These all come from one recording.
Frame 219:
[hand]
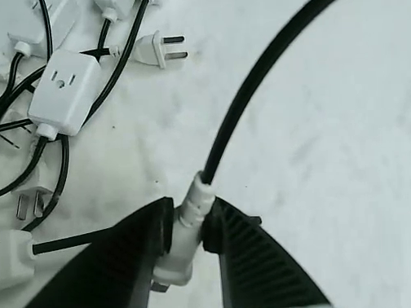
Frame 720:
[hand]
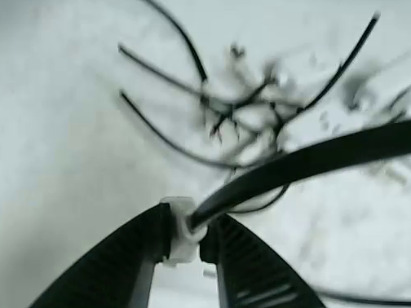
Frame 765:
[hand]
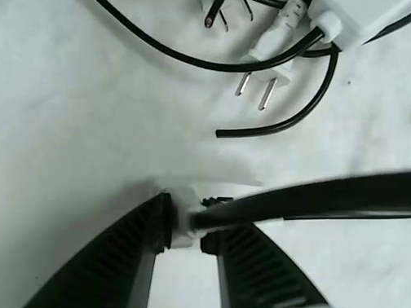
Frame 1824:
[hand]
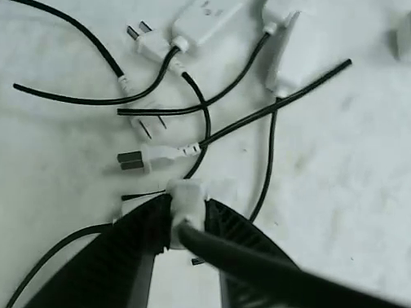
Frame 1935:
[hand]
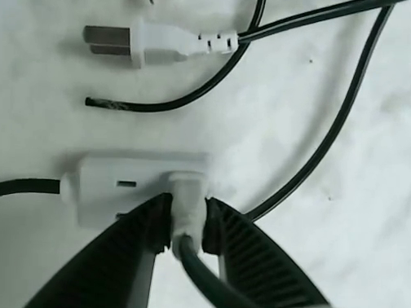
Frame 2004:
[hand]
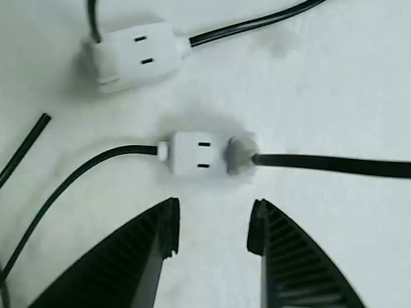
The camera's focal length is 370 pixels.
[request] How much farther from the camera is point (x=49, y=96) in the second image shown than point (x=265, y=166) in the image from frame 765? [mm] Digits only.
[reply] 80
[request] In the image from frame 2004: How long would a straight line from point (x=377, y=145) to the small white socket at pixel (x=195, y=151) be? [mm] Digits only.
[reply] 112
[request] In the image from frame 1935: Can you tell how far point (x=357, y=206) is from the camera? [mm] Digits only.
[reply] 156
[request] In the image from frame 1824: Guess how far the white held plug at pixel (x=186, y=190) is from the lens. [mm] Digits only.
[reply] 136
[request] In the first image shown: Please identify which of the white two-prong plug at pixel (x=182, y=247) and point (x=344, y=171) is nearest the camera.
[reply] white two-prong plug at pixel (x=182, y=247)
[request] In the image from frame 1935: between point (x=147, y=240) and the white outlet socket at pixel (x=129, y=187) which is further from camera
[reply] white outlet socket at pixel (x=129, y=187)
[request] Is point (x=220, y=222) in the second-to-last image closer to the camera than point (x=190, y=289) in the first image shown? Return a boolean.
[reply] True
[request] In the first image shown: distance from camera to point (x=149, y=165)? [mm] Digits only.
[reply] 233
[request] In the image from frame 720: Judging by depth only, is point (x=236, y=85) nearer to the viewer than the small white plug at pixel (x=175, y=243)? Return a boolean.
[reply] False
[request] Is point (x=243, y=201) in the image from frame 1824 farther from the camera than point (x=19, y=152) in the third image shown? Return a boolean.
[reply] True
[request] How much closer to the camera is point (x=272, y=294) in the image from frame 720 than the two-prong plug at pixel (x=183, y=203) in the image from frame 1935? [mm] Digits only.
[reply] 38
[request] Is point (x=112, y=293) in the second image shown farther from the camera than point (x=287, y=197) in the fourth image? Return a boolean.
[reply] False
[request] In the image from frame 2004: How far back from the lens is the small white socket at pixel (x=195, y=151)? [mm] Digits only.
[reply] 198
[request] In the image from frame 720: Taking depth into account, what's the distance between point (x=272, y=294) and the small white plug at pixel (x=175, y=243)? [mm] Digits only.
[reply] 52
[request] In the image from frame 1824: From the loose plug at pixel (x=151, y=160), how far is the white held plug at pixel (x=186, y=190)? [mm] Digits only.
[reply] 104
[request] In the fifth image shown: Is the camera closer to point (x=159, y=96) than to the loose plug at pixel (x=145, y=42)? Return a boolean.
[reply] False
